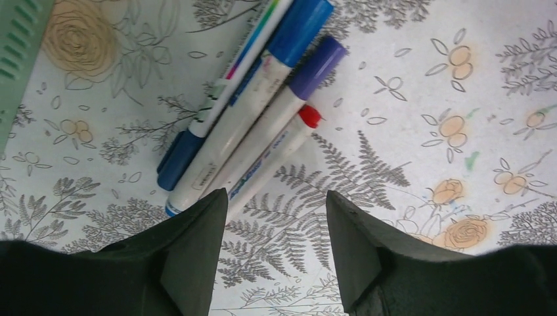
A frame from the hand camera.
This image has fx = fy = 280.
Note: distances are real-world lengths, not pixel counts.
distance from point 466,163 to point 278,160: 4 inches
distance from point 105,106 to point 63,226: 4 inches
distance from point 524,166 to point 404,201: 3 inches
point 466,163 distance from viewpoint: 6 inches
